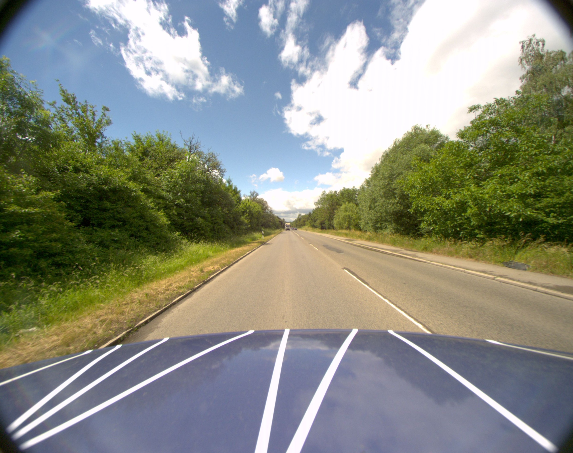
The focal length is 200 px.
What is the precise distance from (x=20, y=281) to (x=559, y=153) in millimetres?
19472

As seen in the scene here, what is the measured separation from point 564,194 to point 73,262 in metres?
16.7

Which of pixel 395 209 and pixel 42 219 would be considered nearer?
pixel 42 219

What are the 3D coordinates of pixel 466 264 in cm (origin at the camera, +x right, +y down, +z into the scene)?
(789, 159, 885)

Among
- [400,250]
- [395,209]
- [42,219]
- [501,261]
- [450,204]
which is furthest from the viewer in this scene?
[395,209]

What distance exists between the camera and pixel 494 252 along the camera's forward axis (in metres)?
8.49

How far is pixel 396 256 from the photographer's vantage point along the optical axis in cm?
1168

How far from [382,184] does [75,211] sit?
19.9 meters

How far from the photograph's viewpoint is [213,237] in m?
17.7

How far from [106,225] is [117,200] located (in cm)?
126

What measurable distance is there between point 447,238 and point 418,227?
5.81m

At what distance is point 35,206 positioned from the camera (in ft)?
16.9

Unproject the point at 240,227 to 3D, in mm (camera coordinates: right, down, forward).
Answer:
(-6486, -128, 27934)

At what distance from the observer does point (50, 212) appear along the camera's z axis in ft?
18.2

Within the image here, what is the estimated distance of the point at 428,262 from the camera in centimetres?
948

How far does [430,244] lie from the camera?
12246mm

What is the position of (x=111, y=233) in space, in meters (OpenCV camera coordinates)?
(-7.66, 0.20, 8.76)

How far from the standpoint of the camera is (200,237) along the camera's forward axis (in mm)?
15299

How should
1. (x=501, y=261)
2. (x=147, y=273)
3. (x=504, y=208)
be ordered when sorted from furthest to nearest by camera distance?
(x=504, y=208) → (x=501, y=261) → (x=147, y=273)

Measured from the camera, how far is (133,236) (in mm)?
9667

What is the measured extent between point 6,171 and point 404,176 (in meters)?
21.2
